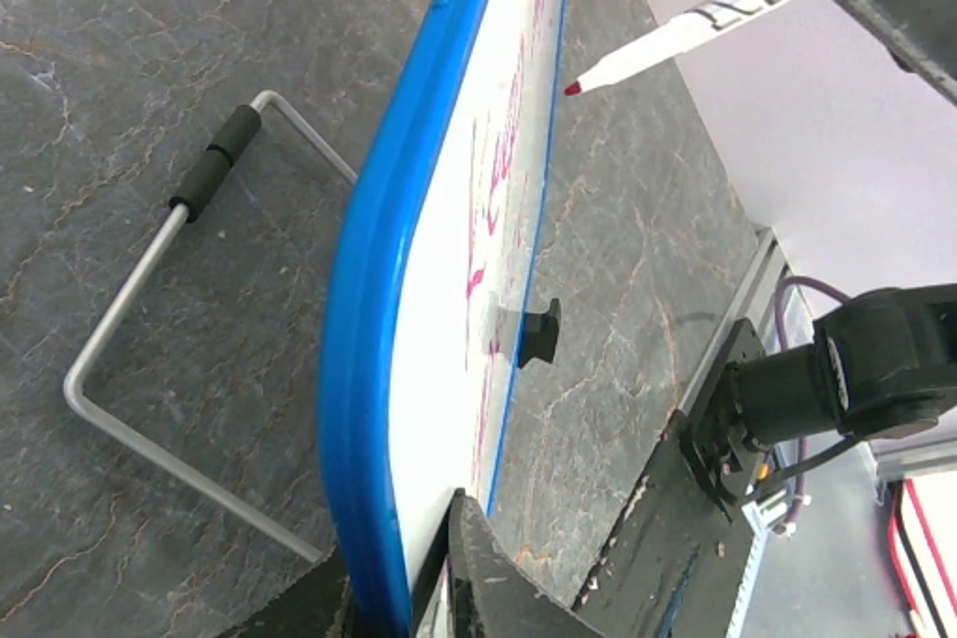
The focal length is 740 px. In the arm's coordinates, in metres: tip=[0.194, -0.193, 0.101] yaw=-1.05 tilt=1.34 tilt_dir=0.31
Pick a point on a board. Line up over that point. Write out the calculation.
Board: pixel (464, 79)
Spot straight below the gripper: (194, 581)
Offset right in the image ≈ -0.052 m (as if seen from straight overhead; perspective puts the point's pixel right of the landing spot)
Offset up in the image ≈ 0.026 m
Image right, in the arm's axes = (cos(yaw), sin(yaw)) = (cos(-1.05), sin(-1.05)) = (0.498, -0.867)
Image up, in the arm's axes = (-sin(yaw), cos(yaw)) = (0.867, 0.498)
Move = offset right × image right + offset up × image up = -0.052 × (0.498, -0.867) + 0.026 × (0.867, 0.498) = (-0.003, 0.058) m
New position = tip + move = (0.194, -0.193) + (-0.003, 0.058) = (0.191, -0.135) m
Length of the move = √((-0.003)² + 0.058²) = 0.058 m
Already lined up (within 0.02 m)? 0.058 ≥ 0.02, so no
